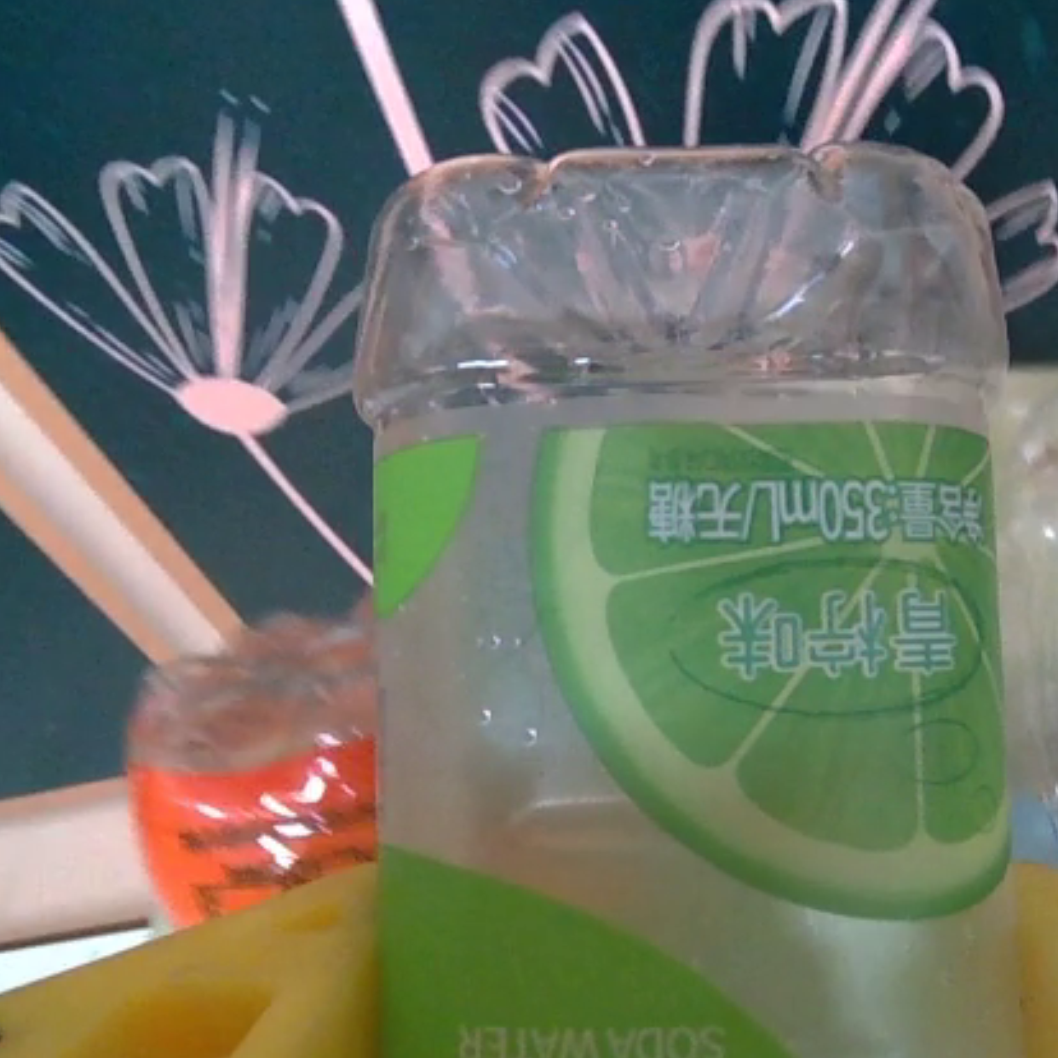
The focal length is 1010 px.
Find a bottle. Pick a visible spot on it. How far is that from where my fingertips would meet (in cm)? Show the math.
Where the fingertips would meet: at (701, 919), depth: about 9.3 cm
Bottle: at (670, 389), depth: about 7.6 cm
Ahead = object depth - fingertip depth = 7.6 - 9.3 = -1.7 cm
Right of the fingertips: about -0.3 cm
Down from the fingertips: about -4.6 cm
Total distance = sqrt(ahead^2 + right^2 + down^2) = sqrt((-1.7)^2 + (-0.3)^2 + (-4.6)^2) = 4.9 cm
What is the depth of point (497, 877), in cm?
7.1
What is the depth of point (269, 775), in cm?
13.0
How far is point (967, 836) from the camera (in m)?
0.076
